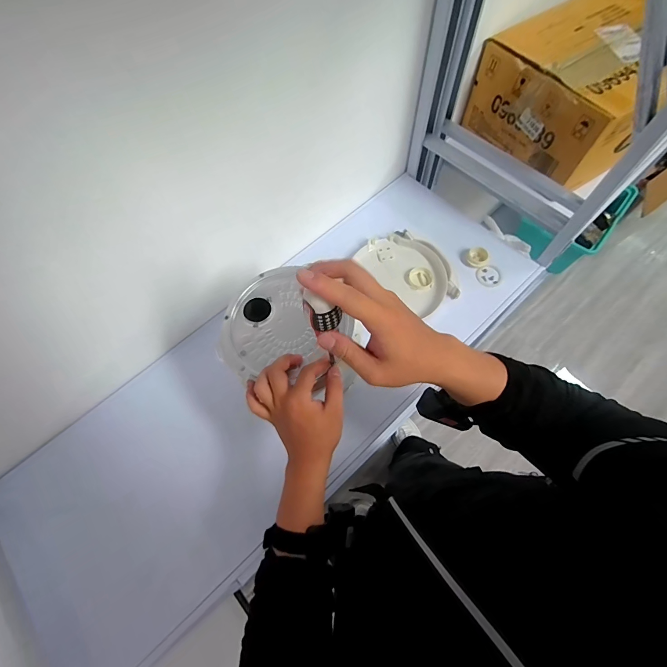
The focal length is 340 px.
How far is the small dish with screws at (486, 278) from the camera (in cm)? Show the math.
Edges: (475, 276), (501, 276)
True span ≈ 5.5 cm
Apparent span = 501 - 475 = 26 px
Distance from the camera = focal length × true span / apparent span = 340 × 5.5 / 26 = 71.9 cm
